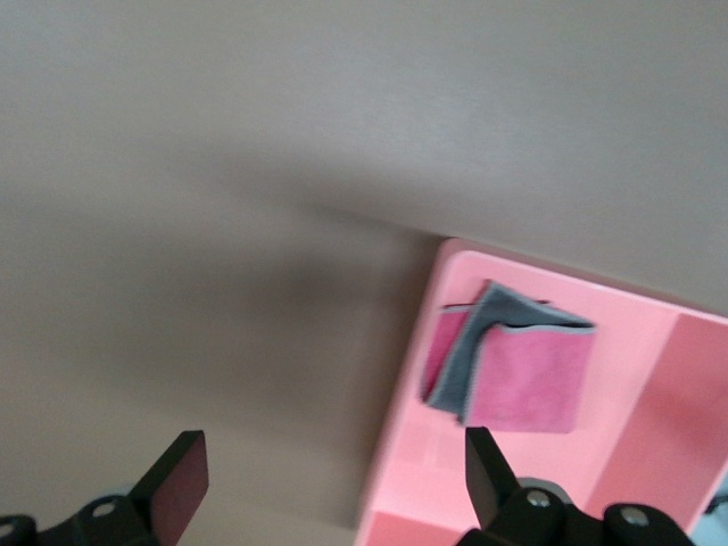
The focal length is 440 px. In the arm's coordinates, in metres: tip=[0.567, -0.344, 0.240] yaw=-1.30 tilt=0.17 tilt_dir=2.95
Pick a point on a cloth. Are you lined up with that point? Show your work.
Cloth: at (518, 375)
Spot straight below the gripper: (371, 271)
Error right in the picture ≈ 0.136 m
Error up in the picture ≈ -0.100 m
Picture right, in the arm's axes = (cos(yaw), sin(yaw)) = (cos(-1.30), sin(-1.30)) = (0.267, -0.964)
Picture up, in the arm's axes = (-sin(yaw), cos(yaw)) = (0.964, 0.267)
Move = error right × picture right + error up × picture up = 0.136 × (0.267, -0.964) + (-0.100) × (0.964, 0.267) = (-0.060, -0.158) m
New position = tip + move = (0.567, -0.344) + (-0.060, -0.158) = (0.507, -0.502) m
Distance to move = √((-0.060)² + (-0.158)²) = 0.169 m
Lined up (within 0.02 m)? 0.169 ≥ 0.02, so no
